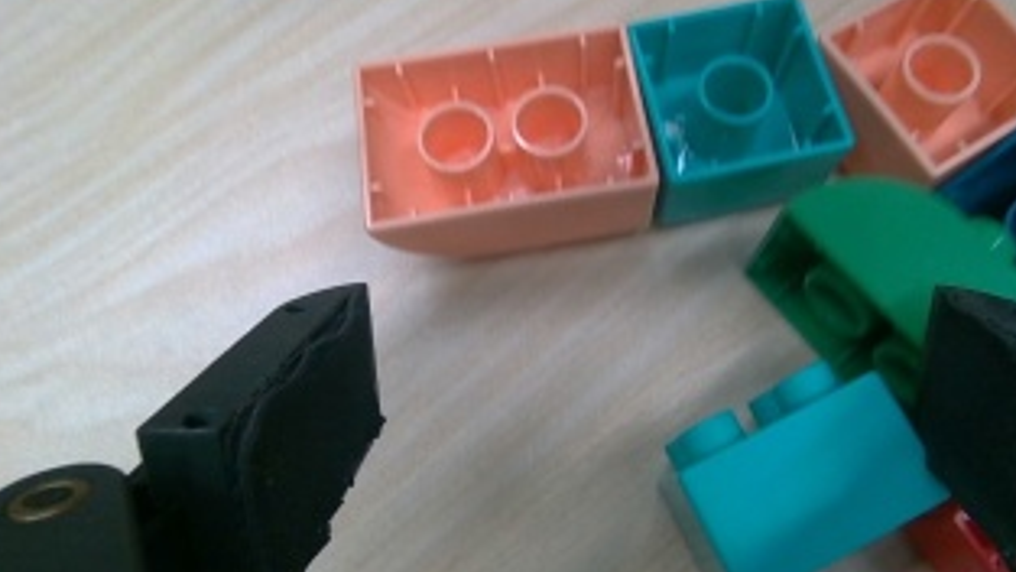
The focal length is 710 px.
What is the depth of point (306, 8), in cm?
15.3
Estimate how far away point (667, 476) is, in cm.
12.4
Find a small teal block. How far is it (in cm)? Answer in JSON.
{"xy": [800, 489], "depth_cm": 9.3}
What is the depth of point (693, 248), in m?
0.136
